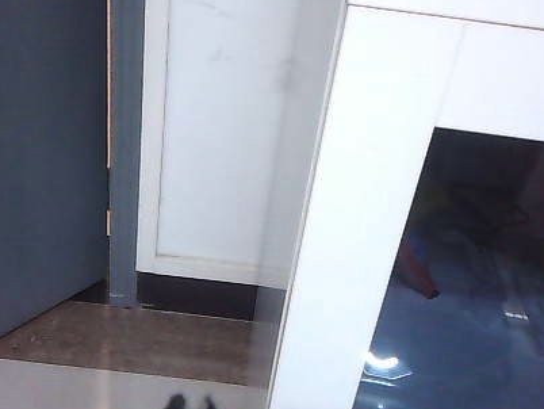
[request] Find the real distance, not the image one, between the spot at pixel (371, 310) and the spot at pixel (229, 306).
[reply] 92.7 centimeters
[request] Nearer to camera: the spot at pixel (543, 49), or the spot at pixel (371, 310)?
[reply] the spot at pixel (543, 49)
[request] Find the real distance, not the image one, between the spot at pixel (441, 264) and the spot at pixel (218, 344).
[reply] 65.4 centimeters
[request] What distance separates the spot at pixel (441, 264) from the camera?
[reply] 82.2 centimeters
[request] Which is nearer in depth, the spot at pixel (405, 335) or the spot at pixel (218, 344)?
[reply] the spot at pixel (405, 335)
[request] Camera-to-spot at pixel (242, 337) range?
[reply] 136.2 centimeters
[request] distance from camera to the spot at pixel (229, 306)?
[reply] 138.0 centimeters
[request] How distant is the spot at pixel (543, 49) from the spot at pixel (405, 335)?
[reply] 41.7 centimeters
